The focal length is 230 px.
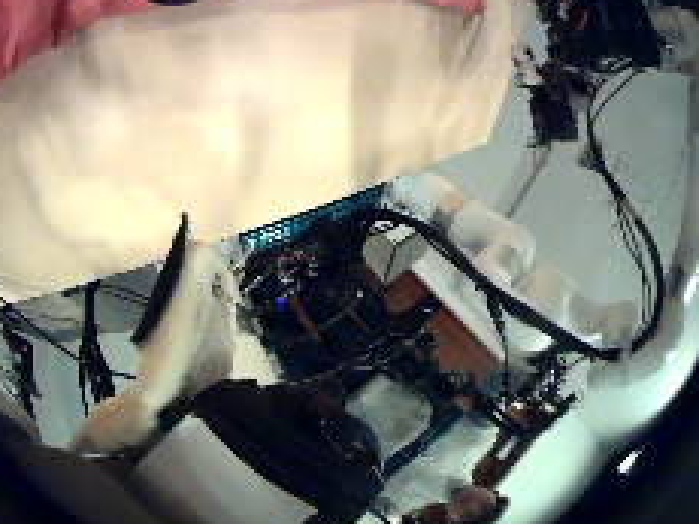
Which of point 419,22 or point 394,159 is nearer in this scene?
point 419,22

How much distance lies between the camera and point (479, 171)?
1080 mm

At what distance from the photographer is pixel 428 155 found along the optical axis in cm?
42.7

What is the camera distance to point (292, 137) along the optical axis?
8.71 inches

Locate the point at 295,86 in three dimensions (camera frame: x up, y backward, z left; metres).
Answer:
(0.169, -0.175, 0.052)

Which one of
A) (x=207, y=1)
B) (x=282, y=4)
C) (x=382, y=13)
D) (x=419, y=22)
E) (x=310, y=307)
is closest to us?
(x=207, y=1)

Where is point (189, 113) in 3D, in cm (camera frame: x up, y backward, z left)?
(11.8, -13.8, 14.0)

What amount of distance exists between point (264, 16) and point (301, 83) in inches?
3.02

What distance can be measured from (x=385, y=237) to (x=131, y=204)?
1197 millimetres

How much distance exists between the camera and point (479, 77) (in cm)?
34.2

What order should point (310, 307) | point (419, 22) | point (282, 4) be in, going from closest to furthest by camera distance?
point (282, 4)
point (419, 22)
point (310, 307)

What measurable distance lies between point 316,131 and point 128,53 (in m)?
0.209

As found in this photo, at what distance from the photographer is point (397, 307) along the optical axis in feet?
5.586

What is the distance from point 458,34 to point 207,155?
421 mm

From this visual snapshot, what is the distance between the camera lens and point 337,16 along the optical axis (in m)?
0.135

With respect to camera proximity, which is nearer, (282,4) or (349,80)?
(282,4)

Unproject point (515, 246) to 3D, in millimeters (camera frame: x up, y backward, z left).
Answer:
(4, -347, -278)

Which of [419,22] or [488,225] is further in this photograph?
[488,225]

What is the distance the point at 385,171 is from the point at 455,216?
159 millimetres

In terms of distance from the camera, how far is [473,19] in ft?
0.714

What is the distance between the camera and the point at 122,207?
161mm

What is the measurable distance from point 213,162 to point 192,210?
0.215 feet

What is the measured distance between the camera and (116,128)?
106 millimetres
